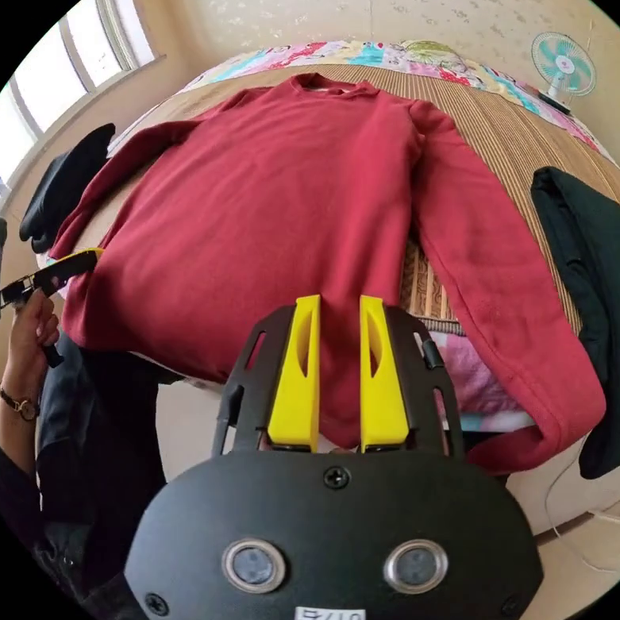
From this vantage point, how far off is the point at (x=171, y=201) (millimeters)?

around 255mm

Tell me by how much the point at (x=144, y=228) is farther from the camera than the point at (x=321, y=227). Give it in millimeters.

around 42mm

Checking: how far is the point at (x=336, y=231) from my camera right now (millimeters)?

around 200mm

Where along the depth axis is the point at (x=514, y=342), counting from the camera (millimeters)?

around 129mm

